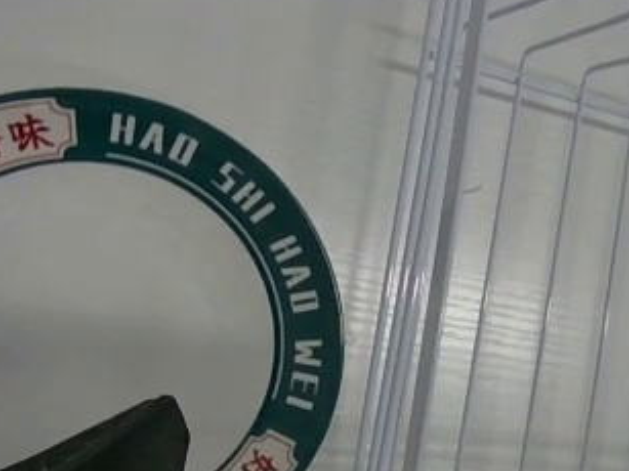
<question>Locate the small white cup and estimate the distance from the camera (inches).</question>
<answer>not in the image</answer>
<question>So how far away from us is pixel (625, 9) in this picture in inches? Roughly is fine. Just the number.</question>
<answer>15</answer>
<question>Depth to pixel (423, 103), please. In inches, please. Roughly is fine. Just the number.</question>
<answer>14</answer>
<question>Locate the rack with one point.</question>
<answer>(447, 232)</answer>
